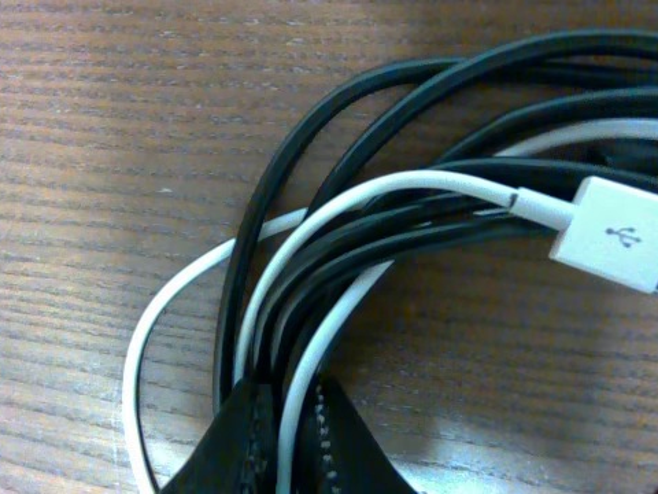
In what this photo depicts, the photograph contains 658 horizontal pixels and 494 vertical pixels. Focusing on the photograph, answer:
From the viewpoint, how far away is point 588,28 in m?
0.088

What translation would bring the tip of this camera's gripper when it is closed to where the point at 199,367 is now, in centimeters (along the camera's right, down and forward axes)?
(-2.0, -0.7, 0.4)

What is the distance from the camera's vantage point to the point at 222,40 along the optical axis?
0.303 feet

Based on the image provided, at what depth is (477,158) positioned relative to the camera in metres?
0.082

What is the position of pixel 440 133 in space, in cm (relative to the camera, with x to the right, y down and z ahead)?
(2.2, -2.2, 9.0)

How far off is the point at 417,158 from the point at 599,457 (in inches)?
2.81

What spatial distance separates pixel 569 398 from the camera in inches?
3.71

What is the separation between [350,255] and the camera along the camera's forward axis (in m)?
0.083

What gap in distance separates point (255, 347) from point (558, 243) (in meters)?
0.057

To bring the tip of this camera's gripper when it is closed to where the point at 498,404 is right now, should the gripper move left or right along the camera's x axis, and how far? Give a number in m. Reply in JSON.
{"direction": "right", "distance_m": 0.044}

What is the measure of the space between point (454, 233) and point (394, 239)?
0.035 ft

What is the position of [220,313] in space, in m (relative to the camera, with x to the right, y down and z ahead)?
(-0.023, 0.014, 0.092)

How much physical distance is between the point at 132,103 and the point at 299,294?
0.056 m

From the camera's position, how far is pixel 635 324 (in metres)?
0.092

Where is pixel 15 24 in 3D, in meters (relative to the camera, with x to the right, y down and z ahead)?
(-0.071, -0.051, 0.095)

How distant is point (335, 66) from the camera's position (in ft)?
0.300

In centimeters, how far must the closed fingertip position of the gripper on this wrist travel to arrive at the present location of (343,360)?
1.6

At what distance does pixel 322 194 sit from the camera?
8.9cm

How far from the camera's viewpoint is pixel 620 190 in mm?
72

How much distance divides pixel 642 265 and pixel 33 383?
0.128 meters

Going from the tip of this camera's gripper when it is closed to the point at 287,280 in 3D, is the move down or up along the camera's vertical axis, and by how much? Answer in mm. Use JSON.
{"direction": "up", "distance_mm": 27}
